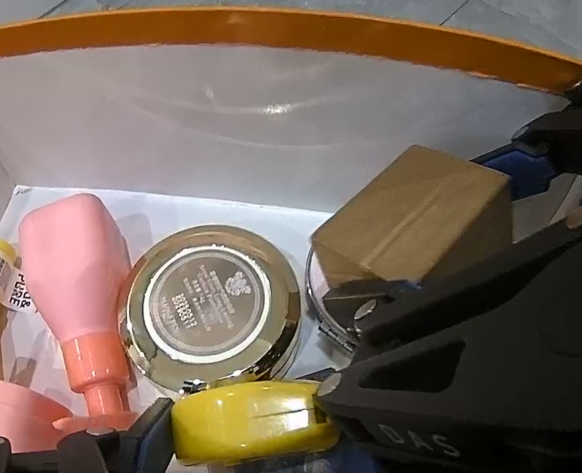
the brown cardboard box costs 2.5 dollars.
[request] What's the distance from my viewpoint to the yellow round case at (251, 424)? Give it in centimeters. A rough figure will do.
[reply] Approximately 12cm.
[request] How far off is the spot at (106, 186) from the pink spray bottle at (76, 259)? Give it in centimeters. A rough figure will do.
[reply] Approximately 8cm.
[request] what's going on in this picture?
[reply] a black robot gripper is reaching into a white bin that holds a pink bottle, a shiny round tin, a brown box and a glossy yellow object.
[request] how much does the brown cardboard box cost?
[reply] 2.5 dollars
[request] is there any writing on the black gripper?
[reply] yes, there is
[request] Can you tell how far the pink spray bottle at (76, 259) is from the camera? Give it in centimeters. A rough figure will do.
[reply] Approximately 19cm.
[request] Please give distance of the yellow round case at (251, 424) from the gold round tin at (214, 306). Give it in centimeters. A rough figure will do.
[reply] Approximately 8cm.
